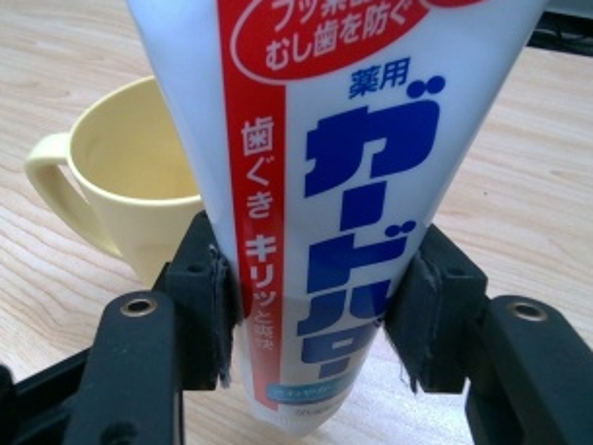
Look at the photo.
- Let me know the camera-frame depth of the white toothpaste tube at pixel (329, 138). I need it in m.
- About 0.056 m from the camera.
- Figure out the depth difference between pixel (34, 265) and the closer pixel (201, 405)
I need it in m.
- 0.053 m.
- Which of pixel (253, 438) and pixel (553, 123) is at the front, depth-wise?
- Should be pixel (253, 438).
